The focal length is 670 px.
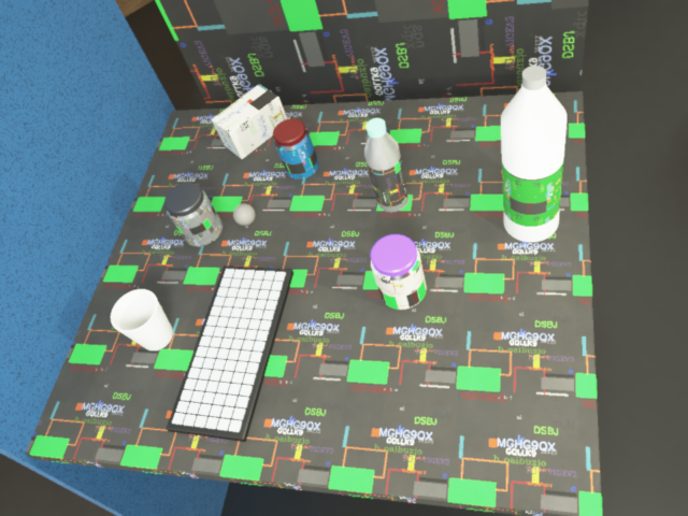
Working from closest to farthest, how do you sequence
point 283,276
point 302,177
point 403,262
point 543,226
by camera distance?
point 403,262 < point 543,226 < point 283,276 < point 302,177

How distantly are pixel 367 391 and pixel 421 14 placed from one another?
31.42 inches

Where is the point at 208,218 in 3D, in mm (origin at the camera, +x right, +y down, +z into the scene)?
(-242, -70, 1188)

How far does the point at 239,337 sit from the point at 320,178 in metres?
0.357

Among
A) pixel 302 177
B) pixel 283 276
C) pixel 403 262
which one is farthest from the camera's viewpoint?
pixel 302 177

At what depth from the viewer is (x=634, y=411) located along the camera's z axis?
1.681 meters

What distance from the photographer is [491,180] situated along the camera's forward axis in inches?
46.37

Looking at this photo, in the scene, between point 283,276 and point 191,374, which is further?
point 283,276

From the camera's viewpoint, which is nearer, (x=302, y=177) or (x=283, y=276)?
(x=283, y=276)

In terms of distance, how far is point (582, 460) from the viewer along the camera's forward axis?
2.877ft

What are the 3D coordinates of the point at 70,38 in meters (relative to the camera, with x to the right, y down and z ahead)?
(-0.471, -0.379, 1.150)

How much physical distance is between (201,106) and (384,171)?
6.016 feet

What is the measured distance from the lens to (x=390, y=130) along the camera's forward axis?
1.301 meters

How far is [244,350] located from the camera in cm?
106.3

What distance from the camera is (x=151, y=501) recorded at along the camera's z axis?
1423mm

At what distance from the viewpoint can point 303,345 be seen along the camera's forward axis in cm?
106.6

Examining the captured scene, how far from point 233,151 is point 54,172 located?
358mm

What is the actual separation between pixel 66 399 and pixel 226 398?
0.951 feet

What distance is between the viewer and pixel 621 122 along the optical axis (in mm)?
2227

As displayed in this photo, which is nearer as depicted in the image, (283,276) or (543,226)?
(543,226)

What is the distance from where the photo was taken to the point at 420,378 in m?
0.991

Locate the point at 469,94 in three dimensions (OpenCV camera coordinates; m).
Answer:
(0.285, -0.373, 1.516)

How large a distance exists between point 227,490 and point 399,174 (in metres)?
1.092
